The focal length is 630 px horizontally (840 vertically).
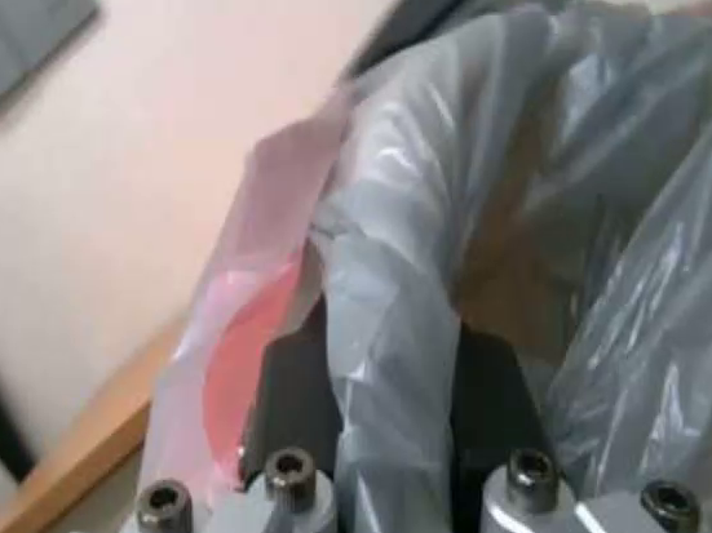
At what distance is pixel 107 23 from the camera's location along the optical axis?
2.078 ft

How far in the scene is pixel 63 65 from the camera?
2.069 ft

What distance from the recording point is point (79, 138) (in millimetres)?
638

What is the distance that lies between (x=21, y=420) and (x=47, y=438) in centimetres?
3.0

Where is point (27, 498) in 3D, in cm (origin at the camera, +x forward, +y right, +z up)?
(35.0, -19.1, -10.1)

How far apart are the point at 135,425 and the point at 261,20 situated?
410 millimetres

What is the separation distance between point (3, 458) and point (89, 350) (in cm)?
11.7

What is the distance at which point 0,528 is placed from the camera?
33.3cm

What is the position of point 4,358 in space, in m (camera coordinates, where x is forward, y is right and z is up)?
(0.643, -0.373, -0.072)

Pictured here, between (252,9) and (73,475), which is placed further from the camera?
(252,9)

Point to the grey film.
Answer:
[421,367]

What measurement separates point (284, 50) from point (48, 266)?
299 mm

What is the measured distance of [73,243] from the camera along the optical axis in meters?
0.645

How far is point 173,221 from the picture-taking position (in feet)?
2.157

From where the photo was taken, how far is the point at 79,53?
24.88 inches

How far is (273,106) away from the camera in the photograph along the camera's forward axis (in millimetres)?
662
